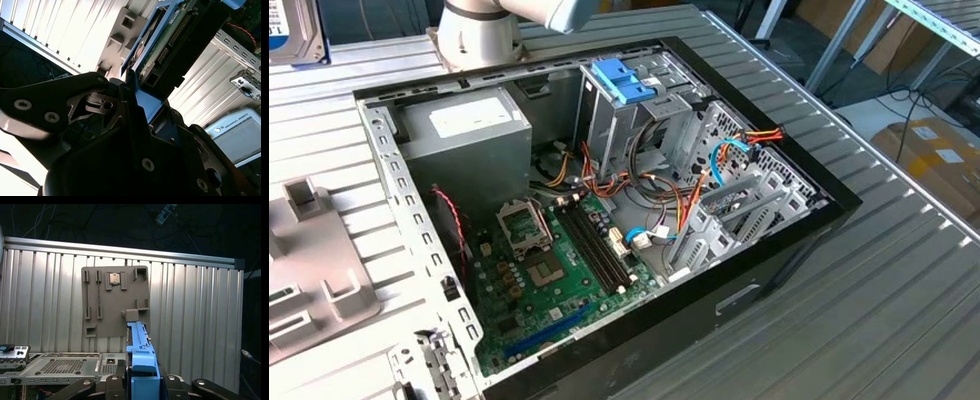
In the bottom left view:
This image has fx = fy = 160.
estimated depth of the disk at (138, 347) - 14 cm
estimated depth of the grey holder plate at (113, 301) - 50 cm
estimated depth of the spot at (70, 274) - 49 cm
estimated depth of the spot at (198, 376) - 53 cm
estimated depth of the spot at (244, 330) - 145 cm
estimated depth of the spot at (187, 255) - 53 cm
